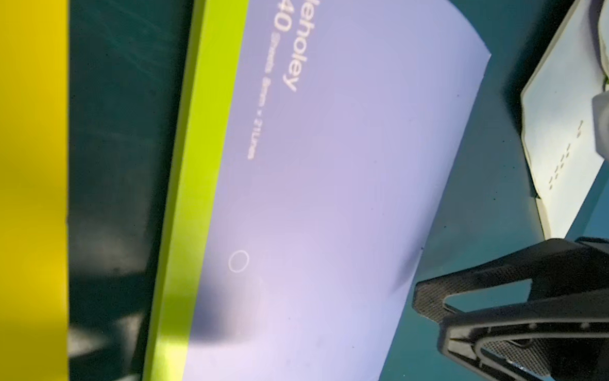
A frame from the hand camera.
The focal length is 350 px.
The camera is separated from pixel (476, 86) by 18.2 centimetres.
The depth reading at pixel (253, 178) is 9.3 centimetres.
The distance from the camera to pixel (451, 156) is 18.6 centimetres.
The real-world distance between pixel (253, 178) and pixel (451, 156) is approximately 12.5 centimetres.
